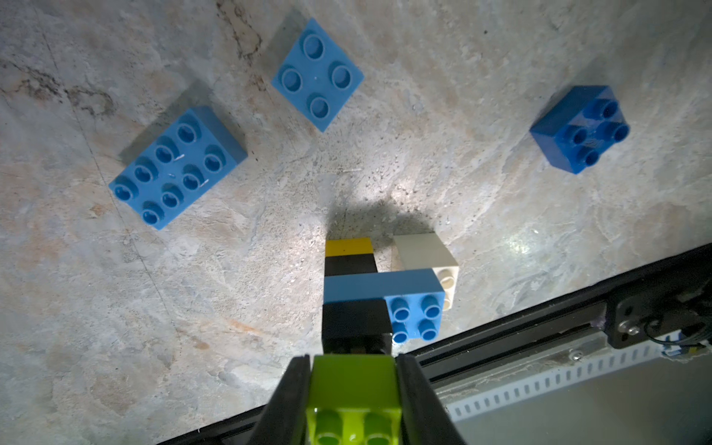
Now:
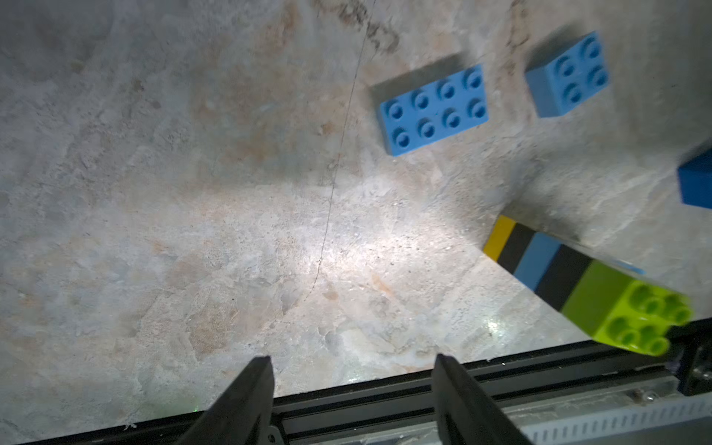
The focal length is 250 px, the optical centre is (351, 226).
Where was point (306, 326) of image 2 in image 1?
[196, 373]
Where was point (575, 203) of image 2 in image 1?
[414, 202]
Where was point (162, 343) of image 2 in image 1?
[83, 410]
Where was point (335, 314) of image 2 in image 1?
[215, 359]
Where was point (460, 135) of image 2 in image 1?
[240, 176]
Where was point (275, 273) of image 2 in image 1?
[139, 341]
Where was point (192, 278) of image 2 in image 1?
[70, 362]
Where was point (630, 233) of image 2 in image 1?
[496, 214]
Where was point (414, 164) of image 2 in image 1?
[208, 216]
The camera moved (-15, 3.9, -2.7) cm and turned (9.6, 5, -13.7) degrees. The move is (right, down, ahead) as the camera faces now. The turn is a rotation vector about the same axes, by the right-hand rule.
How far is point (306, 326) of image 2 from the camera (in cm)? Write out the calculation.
In image 1: (196, 373)
Lens distortion: small, but non-square pixels can throw off triangulation
Depth by eye ≈ 21.8 cm
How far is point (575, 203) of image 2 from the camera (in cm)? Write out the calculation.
In image 1: (414, 202)
Lens distortion: small
With the camera's turn undone = (414, 202) rotated by (-9.6, -5, 13.7) degrees = (390, 256)
Parallax in x = 390 − 575 = -185 px
Pixels from centre = 390 − 351 = 39 px
Depth = (focal length × move right − pixels from centre × move ahead) / parallax = (250 × (-15) − 39 × (-2.7)) / (-185) = (-3750 − (-105.3)) / (-185) = -3644.7 / (-185) = 19.7 cm
